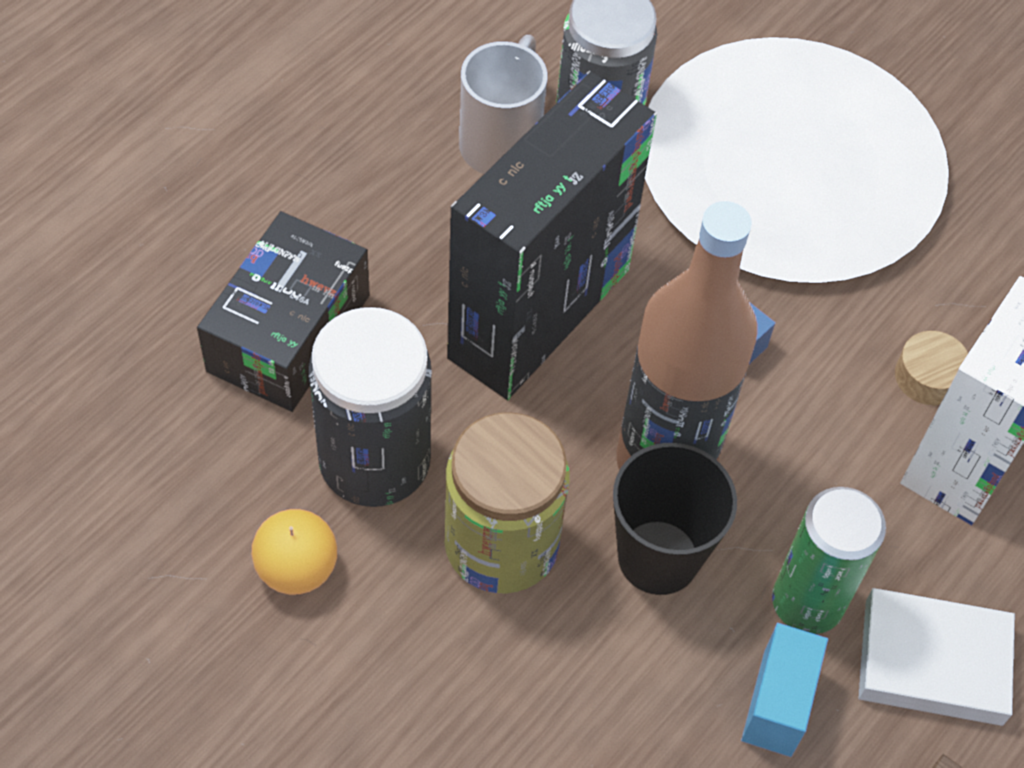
the surface at (361, 616) depth value: 1.21 m
camera-to-cylinder at (929, 366) distance: 1.31 m
depth of the box at (784, 690): 1.14 m
